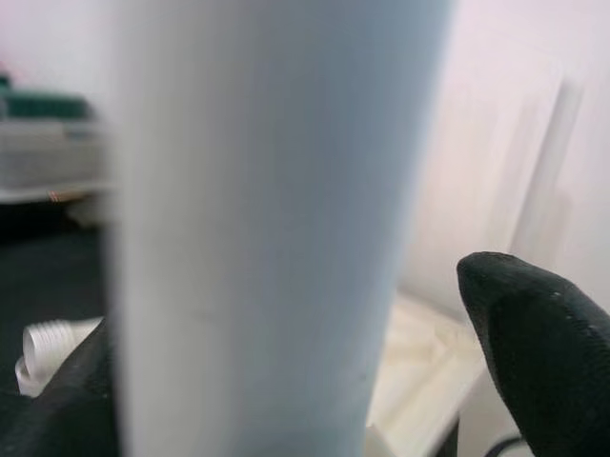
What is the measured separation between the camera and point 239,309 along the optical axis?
7.9cm

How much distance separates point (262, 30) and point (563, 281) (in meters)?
0.08

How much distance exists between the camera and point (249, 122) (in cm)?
8.1

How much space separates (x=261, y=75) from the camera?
0.08 metres

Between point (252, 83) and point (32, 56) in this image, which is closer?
point (252, 83)

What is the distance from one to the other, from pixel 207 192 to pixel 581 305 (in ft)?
0.24

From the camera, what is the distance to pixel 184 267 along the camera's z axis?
0.262 ft

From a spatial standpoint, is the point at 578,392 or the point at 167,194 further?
the point at 167,194

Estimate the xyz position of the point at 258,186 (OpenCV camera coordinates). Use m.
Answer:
(-0.010, -0.009, 0.082)

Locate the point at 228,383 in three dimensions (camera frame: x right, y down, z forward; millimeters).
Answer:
(-16, 30, 76)

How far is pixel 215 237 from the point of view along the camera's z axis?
80mm

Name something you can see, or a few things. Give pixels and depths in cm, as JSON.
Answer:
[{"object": "tube", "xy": [257, 237], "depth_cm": 8.2}]

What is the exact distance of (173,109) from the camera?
87 millimetres

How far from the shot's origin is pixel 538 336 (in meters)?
0.07

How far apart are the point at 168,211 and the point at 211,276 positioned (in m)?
0.02

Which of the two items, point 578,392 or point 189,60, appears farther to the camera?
point 189,60

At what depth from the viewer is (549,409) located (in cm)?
6.5

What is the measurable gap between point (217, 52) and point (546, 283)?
82 mm
